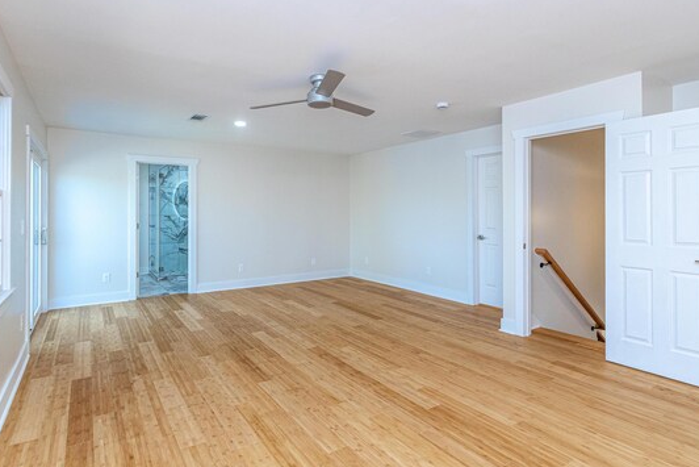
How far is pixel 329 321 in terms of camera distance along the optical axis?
186 inches

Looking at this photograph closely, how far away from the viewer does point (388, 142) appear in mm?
6372

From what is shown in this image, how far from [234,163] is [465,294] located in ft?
14.2

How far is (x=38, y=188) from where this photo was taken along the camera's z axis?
16.7 ft

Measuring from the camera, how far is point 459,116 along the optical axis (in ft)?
15.2

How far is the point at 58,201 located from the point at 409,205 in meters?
5.13

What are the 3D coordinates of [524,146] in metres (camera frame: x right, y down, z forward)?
(1.82, -0.91, 3.99)

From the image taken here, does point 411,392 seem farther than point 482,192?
No

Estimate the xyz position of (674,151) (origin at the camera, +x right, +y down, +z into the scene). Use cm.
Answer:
(251, -63, 294)

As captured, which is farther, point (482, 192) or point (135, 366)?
point (482, 192)

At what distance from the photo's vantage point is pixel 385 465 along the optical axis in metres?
2.04

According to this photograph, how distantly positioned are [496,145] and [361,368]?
3.50m

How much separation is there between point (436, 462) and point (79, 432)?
6.85 feet

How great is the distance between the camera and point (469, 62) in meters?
2.97

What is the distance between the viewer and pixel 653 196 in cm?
307

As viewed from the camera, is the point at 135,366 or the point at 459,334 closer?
the point at 135,366

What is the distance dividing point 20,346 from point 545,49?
4700mm

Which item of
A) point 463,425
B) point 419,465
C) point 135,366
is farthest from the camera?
point 135,366

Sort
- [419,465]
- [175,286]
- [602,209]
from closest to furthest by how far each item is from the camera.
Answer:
1. [419,465]
2. [602,209]
3. [175,286]

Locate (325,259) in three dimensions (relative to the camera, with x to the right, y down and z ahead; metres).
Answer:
(-0.48, 0.51, 7.74)

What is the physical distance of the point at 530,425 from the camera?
2389 millimetres

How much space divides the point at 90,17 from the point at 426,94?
8.92 ft

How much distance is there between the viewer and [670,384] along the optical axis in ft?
9.60
